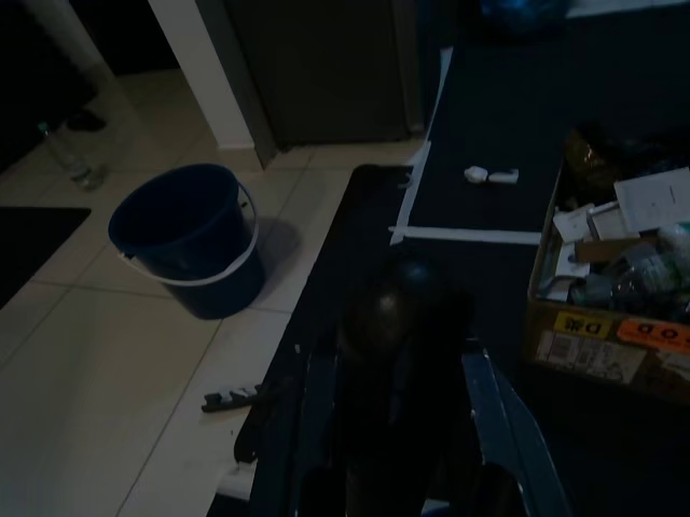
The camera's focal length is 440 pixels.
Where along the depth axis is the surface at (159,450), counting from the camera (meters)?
The surface at (159,450) sits about 0.750 m away.
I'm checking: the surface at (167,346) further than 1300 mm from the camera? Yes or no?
no
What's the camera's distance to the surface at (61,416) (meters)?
0.840 m or so.
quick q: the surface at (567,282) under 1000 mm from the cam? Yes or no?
yes
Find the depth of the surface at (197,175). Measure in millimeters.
Looks like 902 mm.
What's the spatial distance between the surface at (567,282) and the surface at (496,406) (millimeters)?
Around 697 mm.
